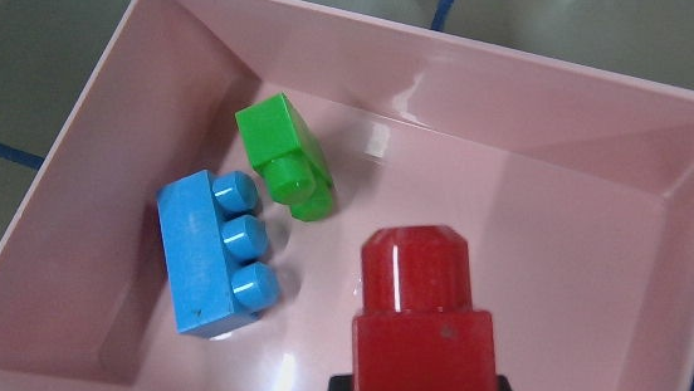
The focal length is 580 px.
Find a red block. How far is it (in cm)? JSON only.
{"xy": [424, 355], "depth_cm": 12.9}
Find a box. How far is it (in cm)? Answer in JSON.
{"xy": [589, 182], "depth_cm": 34.2}
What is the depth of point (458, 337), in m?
0.131
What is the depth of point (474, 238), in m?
0.345
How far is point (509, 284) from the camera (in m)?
0.331
